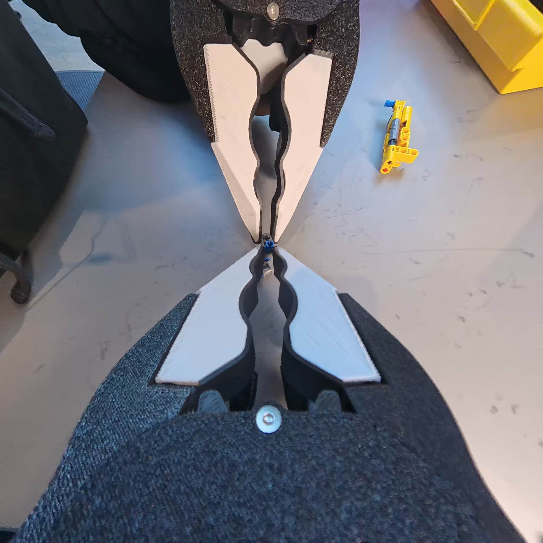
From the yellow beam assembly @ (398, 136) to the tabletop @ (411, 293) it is 135 mm.
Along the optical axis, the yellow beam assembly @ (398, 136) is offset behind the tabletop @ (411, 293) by 31 mm.
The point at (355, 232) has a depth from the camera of 181 mm.
